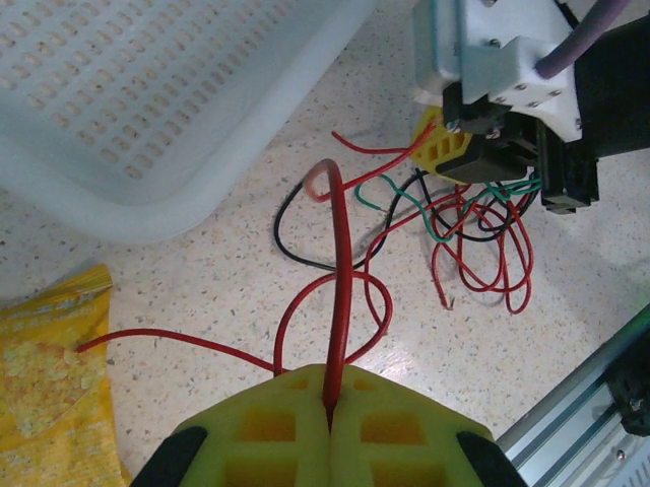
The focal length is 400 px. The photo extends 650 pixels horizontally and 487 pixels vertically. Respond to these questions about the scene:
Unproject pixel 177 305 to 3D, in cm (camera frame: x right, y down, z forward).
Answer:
(-8.9, 3.8, 23.9)

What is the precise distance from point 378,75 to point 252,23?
0.350 feet

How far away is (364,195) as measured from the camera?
301mm

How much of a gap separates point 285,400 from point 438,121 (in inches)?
8.07

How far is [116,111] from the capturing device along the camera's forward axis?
0.235 metres

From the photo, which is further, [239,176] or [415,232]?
[415,232]

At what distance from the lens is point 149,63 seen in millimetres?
247

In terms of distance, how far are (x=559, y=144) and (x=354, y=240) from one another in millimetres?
149

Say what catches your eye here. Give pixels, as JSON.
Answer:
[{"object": "red cable", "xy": [343, 264]}, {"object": "black cable", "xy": [277, 233]}, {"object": "green cable", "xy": [508, 193]}]

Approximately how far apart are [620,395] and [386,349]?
255 mm

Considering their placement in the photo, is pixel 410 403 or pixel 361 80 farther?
pixel 361 80

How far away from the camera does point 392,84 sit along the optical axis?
327mm

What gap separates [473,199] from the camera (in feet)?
1.076

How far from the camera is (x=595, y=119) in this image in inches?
6.81

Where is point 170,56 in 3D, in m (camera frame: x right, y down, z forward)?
(-0.099, -0.120, 0.252)

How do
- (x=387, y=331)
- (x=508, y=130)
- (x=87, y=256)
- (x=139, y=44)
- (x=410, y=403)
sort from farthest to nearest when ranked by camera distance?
(x=387, y=331)
(x=139, y=44)
(x=87, y=256)
(x=508, y=130)
(x=410, y=403)

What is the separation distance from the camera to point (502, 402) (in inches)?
12.69

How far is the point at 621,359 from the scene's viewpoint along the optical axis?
38.2cm
